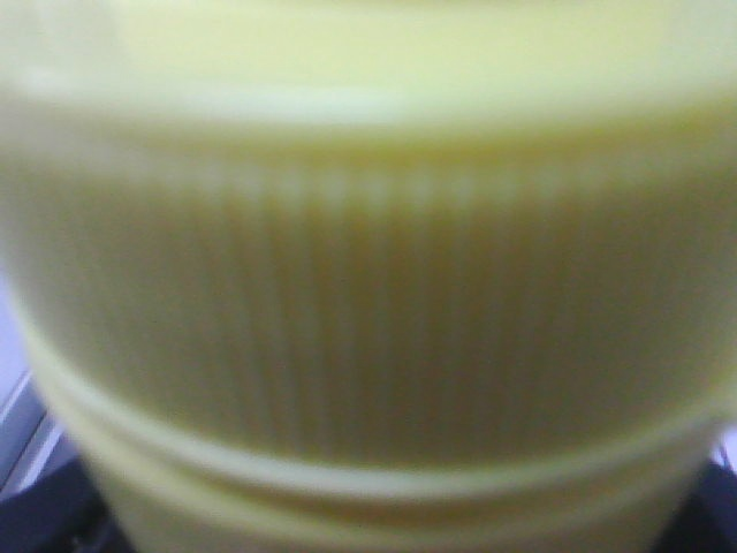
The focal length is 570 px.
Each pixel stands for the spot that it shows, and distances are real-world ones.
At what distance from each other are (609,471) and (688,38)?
120mm

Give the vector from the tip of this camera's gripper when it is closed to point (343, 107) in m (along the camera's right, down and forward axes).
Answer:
(-0.008, -0.065, 0.003)

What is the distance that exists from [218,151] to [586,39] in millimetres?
101

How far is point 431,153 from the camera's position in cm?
11.3

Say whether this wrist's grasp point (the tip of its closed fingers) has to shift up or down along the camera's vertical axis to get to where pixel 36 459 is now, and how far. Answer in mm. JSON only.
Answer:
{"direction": "down", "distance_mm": 27}

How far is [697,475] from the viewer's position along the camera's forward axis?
7.7cm

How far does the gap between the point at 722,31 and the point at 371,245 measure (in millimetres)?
121

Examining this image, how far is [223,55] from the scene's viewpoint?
14.0 cm

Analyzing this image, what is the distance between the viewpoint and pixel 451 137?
115mm

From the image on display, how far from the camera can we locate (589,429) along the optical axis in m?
0.097

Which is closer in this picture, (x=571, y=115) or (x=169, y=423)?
(x=169, y=423)

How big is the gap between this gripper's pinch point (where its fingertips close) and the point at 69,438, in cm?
12.6

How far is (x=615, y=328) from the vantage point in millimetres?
105

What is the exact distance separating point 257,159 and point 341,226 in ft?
0.072

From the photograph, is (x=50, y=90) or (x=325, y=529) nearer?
(x=325, y=529)

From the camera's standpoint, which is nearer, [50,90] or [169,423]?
[169,423]

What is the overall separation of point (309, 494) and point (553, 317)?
0.052 metres

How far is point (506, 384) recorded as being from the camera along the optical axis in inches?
4.00

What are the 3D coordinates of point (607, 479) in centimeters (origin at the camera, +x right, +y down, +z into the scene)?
(3.9, 3.5, 9.2)

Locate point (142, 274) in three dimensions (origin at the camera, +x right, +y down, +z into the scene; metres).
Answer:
(-0.041, 0.002, 0.105)

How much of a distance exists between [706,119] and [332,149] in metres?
0.079

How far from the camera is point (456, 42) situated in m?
0.148

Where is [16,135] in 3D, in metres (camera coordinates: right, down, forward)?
(-0.069, -0.025, 0.113)

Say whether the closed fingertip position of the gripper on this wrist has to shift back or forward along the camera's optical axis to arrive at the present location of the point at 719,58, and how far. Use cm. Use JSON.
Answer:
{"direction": "forward", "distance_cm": 2.3}

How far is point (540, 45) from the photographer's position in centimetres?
14.6
